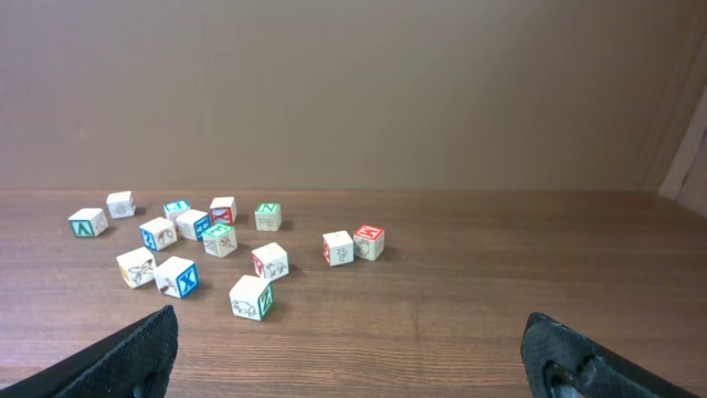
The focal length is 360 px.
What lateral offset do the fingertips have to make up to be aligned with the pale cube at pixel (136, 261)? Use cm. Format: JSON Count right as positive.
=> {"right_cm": -23.7}
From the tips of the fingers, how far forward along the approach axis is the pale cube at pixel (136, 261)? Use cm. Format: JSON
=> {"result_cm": 25.3}
